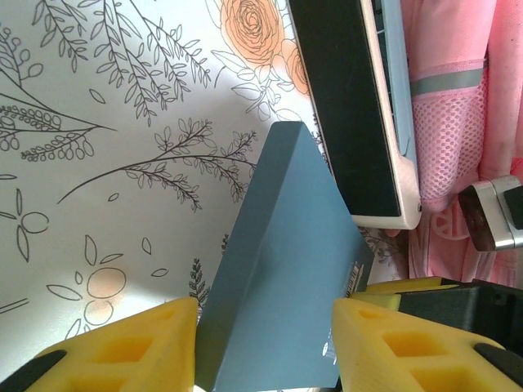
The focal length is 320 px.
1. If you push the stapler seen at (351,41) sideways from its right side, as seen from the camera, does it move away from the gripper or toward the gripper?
toward the gripper
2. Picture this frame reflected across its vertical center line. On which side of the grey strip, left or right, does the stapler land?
right
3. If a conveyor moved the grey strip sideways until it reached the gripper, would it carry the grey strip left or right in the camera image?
left
